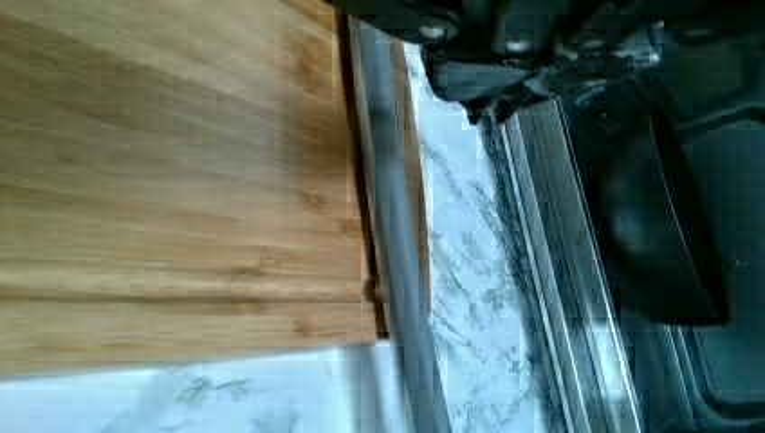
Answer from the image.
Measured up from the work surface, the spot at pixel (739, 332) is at four inches.
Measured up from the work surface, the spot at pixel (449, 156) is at zero inches.
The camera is six inches above the work surface.
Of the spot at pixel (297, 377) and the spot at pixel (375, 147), the spot at pixel (375, 147) is higher.
